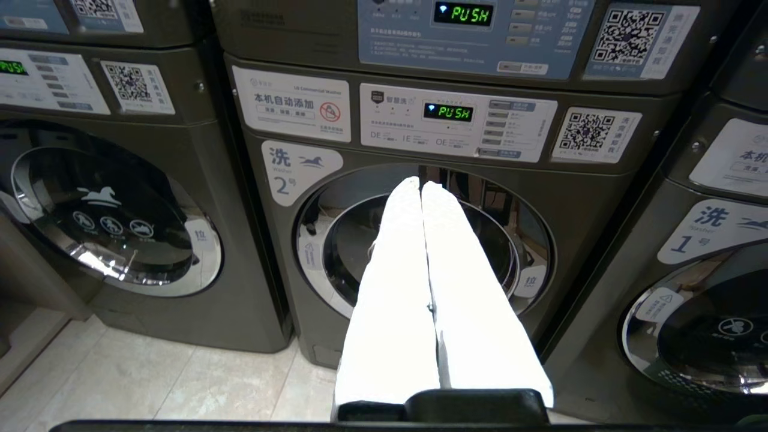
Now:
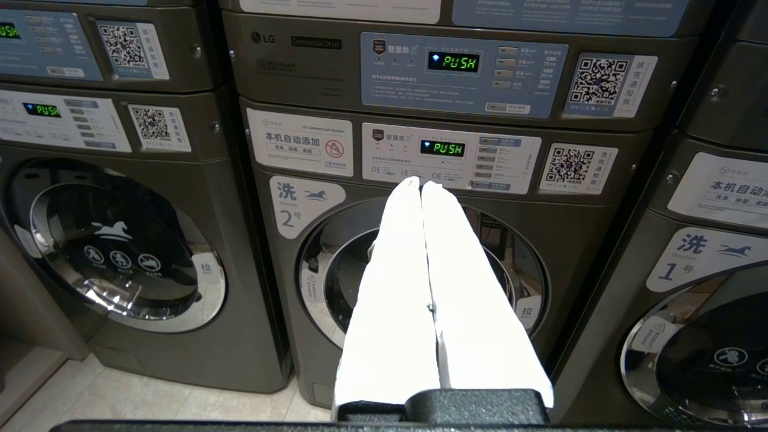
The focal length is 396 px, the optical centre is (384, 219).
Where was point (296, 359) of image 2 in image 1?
[296, 321]
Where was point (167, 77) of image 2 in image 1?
[140, 29]
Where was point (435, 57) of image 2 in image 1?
[443, 8]
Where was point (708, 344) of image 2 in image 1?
[711, 311]
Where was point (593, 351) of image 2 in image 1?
[596, 319]
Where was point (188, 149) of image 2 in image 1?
[172, 111]
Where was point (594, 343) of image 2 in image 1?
[598, 311]
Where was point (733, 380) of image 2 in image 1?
[733, 345]
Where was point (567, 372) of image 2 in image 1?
[566, 338]
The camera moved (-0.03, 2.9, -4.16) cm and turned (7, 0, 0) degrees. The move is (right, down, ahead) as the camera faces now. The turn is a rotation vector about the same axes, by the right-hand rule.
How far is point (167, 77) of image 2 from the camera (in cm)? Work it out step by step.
Match in image 1: (140, 29)
Lens distortion: small
Corrected for the turn = (140, 29) rotated by (-7, 0, 0) degrees = (152, 85)
Parallax in x = 152 − 167 = -15 px
Pixels from centre = 152 − 384 = -232 px
Depth = (focal length × move right − pixels from centre × move ahead) / parallax = (396 × (-0.03) − (-232) × (-4.16)) / (-15) = (-11.88 − 965.12) / (-15) = -977 / (-15) = 65.1 cm
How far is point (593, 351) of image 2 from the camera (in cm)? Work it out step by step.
Match in image 1: (596, 319)
Lens distortion: small
Corrected for the turn = (596, 319) rotated by (-7, 0, 0) degrees = (604, 372)
Parallax in y = 372 − 351 = 21 px
Pixels from centre = 372 − 219 = 153 px
Depth = (focal length × move down − pixels from centre × move ahead) / parallax = (396 × 2.9 − 153 × (-4.16)) / 21 = (1148.4 − (-636.48)) / 21 = 1784.88 / 21 = 85.0 cm
